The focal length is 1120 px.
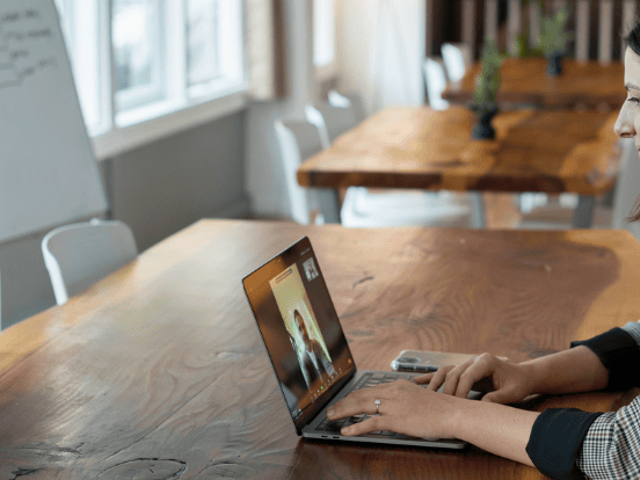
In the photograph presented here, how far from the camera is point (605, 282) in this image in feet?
6.75

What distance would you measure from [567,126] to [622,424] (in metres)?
2.79

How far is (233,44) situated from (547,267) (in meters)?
4.08

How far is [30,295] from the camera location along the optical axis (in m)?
3.95

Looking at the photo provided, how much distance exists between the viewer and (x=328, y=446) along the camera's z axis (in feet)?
4.35

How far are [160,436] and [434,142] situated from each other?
7.62 ft

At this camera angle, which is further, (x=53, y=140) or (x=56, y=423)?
(x=53, y=140)

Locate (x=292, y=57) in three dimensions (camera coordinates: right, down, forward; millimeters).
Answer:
(-149, -998, 6095)

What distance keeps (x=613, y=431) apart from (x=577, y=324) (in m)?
0.62

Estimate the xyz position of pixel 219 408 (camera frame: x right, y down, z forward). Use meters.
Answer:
(-0.13, 0.22, 1.47)

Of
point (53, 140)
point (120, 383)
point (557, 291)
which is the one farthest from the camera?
point (53, 140)

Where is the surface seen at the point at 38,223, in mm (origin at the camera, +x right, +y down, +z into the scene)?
(-812, -50, 3305)

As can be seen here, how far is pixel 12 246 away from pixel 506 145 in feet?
5.52

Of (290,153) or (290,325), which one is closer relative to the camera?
(290,325)

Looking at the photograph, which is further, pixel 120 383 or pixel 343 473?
pixel 120 383

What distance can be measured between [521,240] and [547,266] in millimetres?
221

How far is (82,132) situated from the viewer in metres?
3.52

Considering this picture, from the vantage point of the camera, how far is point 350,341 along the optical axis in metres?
1.73

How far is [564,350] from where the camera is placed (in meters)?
1.61

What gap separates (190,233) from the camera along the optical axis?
2.50 metres

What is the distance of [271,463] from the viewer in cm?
129

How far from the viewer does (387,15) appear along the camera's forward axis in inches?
318

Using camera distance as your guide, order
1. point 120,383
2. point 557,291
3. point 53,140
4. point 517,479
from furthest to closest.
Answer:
point 53,140 → point 557,291 → point 120,383 → point 517,479
